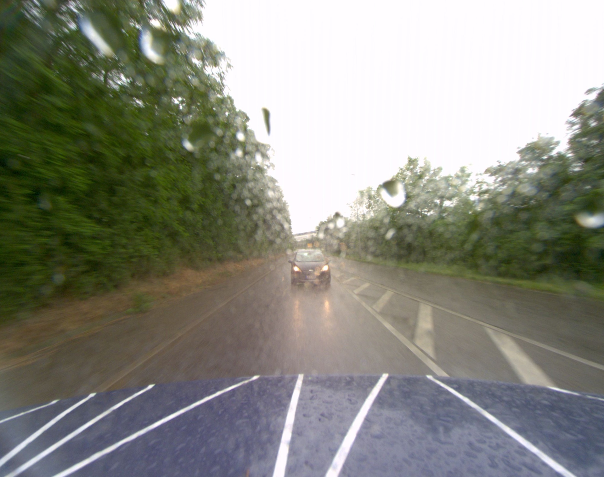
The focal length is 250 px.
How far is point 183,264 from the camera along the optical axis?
33.8 ft

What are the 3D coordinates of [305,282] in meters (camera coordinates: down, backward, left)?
(2.08, -11.65, -0.15)

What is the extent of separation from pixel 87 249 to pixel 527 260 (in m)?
14.5

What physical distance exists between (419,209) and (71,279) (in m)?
19.8

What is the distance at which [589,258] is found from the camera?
879 cm

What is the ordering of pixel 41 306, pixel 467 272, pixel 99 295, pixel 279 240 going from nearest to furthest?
pixel 41 306 → pixel 99 295 → pixel 467 272 → pixel 279 240

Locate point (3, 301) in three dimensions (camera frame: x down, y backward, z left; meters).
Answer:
(1.07, -4.17, 5.05)

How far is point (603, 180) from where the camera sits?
895 cm

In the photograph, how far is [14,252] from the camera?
13.8ft

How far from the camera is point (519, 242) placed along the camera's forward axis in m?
10.2

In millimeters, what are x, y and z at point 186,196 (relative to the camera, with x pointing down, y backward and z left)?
(-1764, -10784, 4973)

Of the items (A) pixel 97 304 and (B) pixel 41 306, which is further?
(A) pixel 97 304

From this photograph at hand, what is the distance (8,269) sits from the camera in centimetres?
416

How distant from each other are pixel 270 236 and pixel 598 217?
35862 millimetres

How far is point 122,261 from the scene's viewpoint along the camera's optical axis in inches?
265

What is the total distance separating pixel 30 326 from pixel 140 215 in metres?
3.79

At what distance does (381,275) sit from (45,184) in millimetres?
13342

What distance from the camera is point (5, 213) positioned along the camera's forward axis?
13.7 ft

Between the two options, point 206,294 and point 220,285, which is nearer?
point 206,294

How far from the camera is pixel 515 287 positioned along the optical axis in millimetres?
8688

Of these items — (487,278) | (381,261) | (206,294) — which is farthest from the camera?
(381,261)

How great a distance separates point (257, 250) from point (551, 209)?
72.4 ft

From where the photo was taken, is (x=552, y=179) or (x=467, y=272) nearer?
(x=552, y=179)
